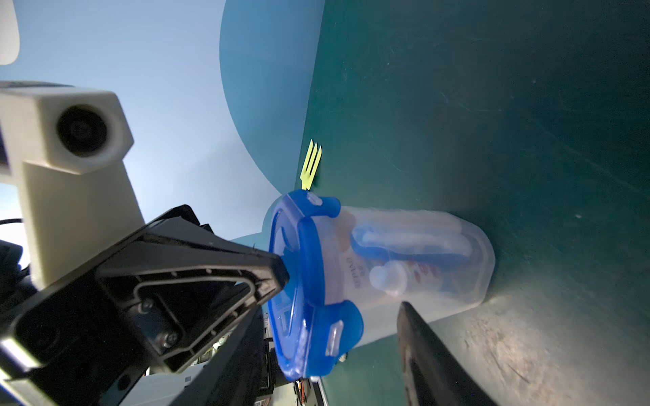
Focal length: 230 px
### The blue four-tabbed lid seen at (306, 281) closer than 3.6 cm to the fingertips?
Yes.

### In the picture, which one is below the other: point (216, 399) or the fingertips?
Point (216, 399).

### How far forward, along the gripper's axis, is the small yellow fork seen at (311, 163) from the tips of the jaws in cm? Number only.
41

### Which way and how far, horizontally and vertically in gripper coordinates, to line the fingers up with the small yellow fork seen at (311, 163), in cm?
left: 4; down: 9

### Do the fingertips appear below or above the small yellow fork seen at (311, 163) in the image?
Below.

